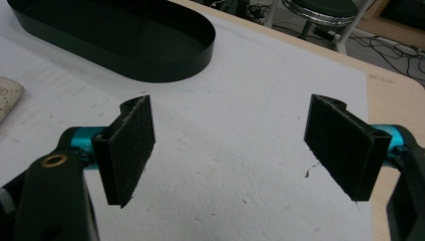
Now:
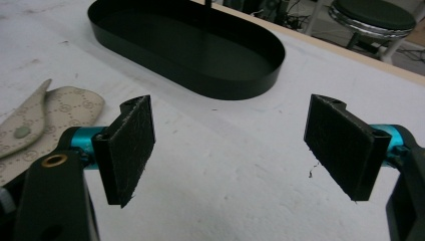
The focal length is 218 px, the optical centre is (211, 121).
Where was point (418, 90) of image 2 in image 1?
[338, 68]
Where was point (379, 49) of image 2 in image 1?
[334, 37]
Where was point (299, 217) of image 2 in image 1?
[213, 182]
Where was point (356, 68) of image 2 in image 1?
[287, 50]
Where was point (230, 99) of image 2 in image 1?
[160, 82]
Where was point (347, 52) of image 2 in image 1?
[283, 36]
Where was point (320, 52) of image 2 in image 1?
[256, 36]
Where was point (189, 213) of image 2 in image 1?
hidden
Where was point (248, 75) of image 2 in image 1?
[182, 59]
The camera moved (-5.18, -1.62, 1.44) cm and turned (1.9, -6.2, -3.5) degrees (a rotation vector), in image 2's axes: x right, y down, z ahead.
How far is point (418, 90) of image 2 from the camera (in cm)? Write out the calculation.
Match in image 1: (338, 68)
Lens distortion: small
Corrected for the turn = (338, 68) rotated by (-1.9, 6.2, 3.5) degrees = (374, 81)
Shift in x = 374 − 418 = -44 px
Pixels from centre = 374 − 211 = 163 px
Depth = (focal length × move right − pixels from centre × move ahead) ÷ shift = (218 × (-5.18) − 163 × 1.44) ÷ (-44) = (-1129.24 − 234.72) ÷ (-44) = -1363.96 ÷ (-44) = 31.0 cm
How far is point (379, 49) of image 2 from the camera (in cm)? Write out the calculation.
Match in image 1: (334, 37)
Lens distortion: small
Corrected for the turn = (334, 37) rotated by (-1.9, 6.2, 3.5) degrees = (371, 48)
Shift in x = 371 − 379 = -8 px, too small to triangulate
Depth by eye ≈ 168.5 cm
